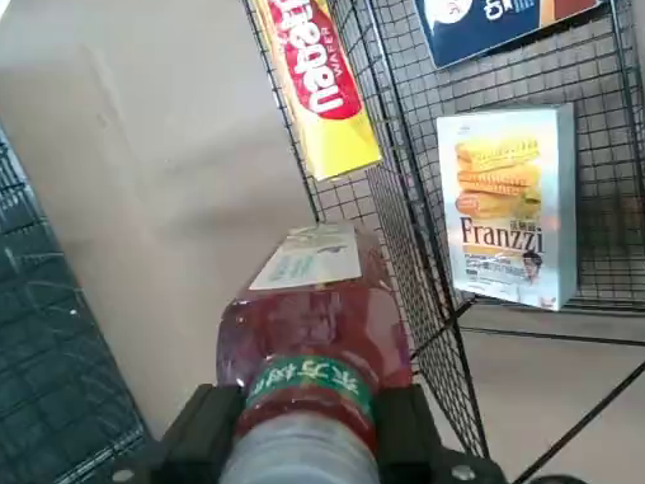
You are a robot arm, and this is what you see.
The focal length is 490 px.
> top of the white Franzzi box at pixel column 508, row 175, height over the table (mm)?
54 millimeters.
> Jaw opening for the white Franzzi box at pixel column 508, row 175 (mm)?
100 millimeters.
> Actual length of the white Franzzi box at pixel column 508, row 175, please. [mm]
155 millimeters.
